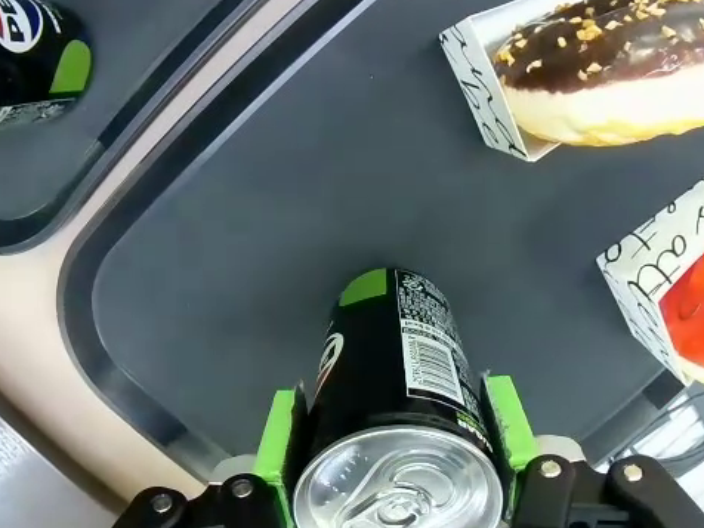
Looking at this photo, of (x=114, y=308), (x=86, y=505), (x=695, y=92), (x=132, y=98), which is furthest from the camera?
(x=86, y=505)

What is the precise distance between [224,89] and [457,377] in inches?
5.73

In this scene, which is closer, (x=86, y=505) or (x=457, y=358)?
(x=457, y=358)

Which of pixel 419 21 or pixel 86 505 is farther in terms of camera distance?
pixel 86 505

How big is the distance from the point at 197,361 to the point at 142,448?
6.9 centimetres

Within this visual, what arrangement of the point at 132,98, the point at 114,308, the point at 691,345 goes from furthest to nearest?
the point at 114,308 > the point at 132,98 > the point at 691,345

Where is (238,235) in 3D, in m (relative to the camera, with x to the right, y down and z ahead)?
(-0.048, -0.012, 0.225)

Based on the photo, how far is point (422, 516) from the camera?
118 millimetres

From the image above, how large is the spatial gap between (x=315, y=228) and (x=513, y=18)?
117 millimetres

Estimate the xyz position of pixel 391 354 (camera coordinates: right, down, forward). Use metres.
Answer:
(0.010, 0.024, 0.143)

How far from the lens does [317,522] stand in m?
0.118

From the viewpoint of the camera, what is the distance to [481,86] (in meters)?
0.176

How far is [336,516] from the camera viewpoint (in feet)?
0.388

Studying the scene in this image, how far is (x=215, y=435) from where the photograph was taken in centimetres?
25.7

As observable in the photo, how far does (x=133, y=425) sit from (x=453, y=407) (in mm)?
189

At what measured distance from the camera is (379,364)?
0.138 m

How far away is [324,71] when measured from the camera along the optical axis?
0.672ft

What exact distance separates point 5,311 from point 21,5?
0.521 feet

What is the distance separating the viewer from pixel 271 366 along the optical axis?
9.66 inches

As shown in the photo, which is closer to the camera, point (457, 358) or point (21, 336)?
point (457, 358)

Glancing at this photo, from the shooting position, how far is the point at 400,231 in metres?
0.227

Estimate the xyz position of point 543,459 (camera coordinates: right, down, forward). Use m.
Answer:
(0.040, 0.041, 0.103)

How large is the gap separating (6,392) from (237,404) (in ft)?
0.449
